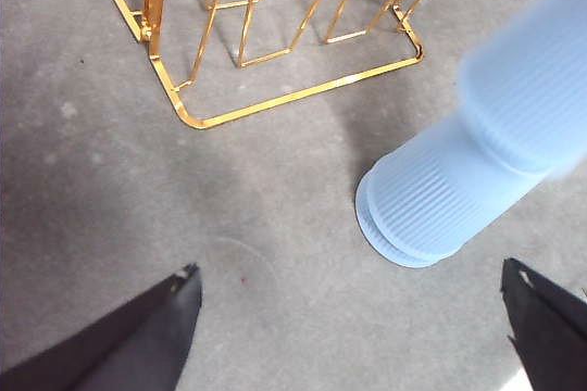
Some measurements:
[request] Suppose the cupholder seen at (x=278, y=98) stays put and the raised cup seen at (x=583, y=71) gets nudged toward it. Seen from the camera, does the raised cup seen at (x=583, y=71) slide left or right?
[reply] Left
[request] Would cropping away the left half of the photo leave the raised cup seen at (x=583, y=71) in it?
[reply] Yes
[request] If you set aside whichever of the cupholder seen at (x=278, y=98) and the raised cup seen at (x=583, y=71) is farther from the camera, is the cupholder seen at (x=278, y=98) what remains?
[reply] No
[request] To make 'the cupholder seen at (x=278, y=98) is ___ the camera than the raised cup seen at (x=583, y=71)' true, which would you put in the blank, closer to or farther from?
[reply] Farther from
